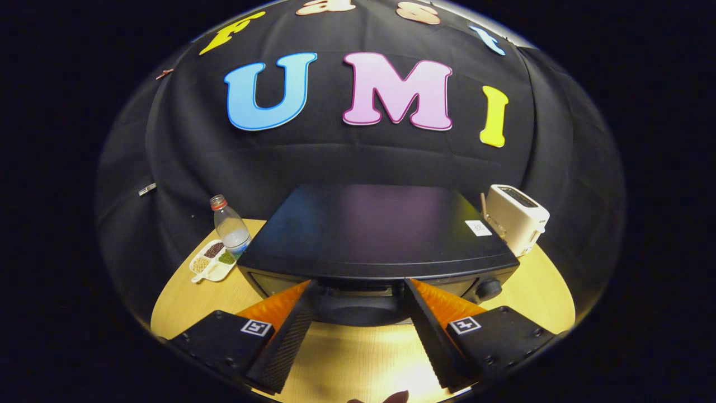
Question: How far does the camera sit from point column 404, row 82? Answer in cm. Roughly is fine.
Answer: 45

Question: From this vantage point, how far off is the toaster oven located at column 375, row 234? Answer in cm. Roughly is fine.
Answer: 20

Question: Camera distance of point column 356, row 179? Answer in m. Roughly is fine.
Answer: 0.63

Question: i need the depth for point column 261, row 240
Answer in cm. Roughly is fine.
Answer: 18

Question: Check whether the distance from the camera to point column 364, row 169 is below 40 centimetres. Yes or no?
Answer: no

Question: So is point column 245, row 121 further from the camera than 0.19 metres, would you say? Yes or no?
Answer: yes

